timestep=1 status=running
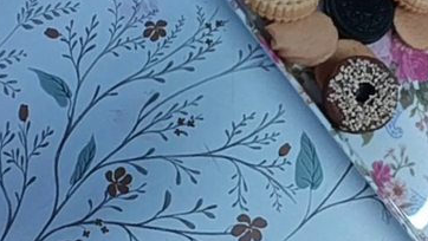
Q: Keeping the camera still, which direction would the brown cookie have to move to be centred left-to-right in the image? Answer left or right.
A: left
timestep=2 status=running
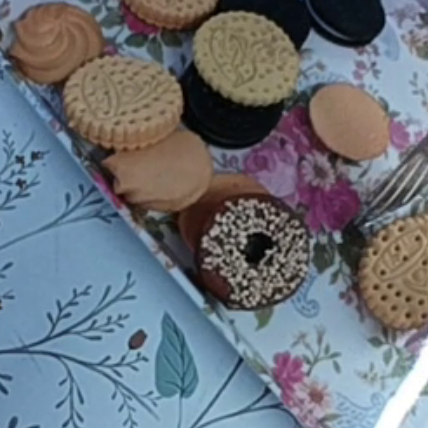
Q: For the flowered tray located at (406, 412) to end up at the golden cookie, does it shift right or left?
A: left
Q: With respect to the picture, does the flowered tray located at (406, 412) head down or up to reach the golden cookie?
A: up
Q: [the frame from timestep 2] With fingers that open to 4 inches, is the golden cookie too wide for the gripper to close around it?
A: no
